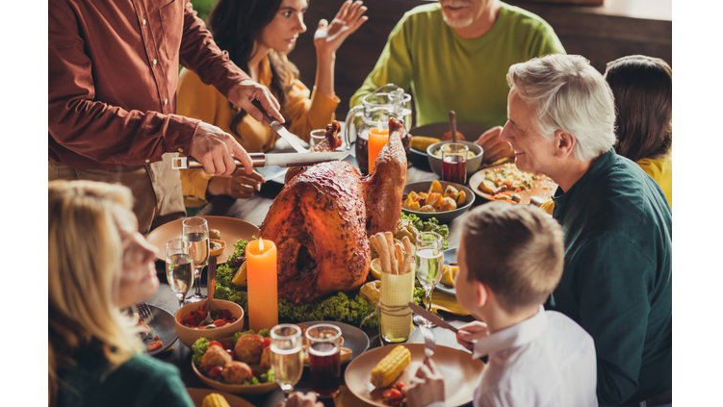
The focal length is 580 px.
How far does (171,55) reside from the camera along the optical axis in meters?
2.30

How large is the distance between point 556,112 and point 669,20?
120 inches

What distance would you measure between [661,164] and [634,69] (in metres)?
0.40

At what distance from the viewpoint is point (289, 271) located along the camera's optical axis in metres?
1.85

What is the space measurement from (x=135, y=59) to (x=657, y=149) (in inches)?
77.9

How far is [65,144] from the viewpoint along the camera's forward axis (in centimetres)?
198

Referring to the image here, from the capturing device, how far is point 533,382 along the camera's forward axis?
4.06ft

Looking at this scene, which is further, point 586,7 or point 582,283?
point 586,7

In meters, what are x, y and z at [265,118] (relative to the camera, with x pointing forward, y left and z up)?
(2.52, 0.41, 0.37)

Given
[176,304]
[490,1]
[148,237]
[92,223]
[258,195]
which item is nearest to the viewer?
[92,223]

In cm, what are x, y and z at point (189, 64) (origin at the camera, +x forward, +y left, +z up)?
(270, 80, 64)

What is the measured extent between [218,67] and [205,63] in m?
0.08

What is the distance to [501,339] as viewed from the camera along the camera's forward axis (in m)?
1.28

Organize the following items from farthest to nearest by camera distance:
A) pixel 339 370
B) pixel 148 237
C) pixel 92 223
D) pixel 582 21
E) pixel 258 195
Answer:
pixel 582 21 > pixel 258 195 > pixel 148 237 > pixel 339 370 > pixel 92 223

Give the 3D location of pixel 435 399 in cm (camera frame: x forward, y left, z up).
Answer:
(128, -16, -43)

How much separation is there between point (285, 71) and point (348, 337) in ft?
7.64

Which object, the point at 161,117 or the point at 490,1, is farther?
the point at 490,1

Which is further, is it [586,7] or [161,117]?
[586,7]

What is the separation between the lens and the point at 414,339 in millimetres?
1654

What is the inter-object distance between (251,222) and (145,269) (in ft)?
3.67

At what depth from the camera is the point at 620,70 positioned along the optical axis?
2.15 m

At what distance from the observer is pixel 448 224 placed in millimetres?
2329

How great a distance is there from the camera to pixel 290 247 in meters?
1.86
